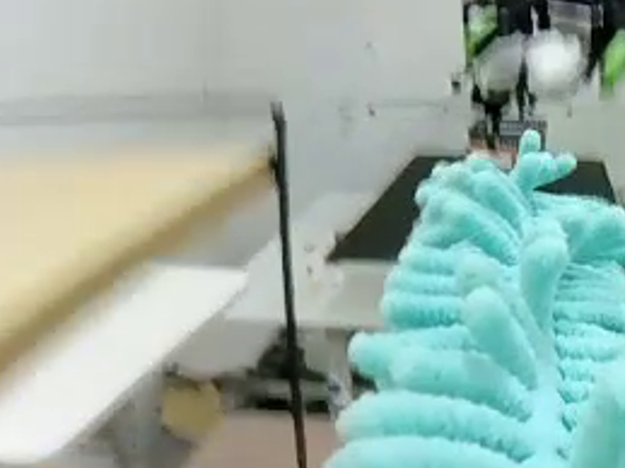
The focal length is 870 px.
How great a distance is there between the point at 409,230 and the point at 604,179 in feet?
2.234

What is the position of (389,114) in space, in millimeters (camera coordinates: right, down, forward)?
(274, -441, 3176)

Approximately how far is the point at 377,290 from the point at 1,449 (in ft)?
3.073

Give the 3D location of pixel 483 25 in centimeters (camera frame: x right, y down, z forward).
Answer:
(10.4, -13.3, 53.2)

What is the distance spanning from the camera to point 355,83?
318.0 centimetres

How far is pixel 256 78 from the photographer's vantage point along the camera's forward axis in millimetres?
3242

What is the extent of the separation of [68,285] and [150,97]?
2.645 meters

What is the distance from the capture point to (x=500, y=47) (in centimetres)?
52.9

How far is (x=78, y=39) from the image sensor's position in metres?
2.311

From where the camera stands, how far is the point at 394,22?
10.174ft

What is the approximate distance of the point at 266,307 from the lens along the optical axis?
160.5 cm

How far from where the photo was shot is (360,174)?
3252 mm

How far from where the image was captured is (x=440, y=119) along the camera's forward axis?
10.320 feet

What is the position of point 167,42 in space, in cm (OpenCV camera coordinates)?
(-49.7, -64.4, 287.6)

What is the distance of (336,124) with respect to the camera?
3.227 metres

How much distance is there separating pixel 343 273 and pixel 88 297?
4.661ft
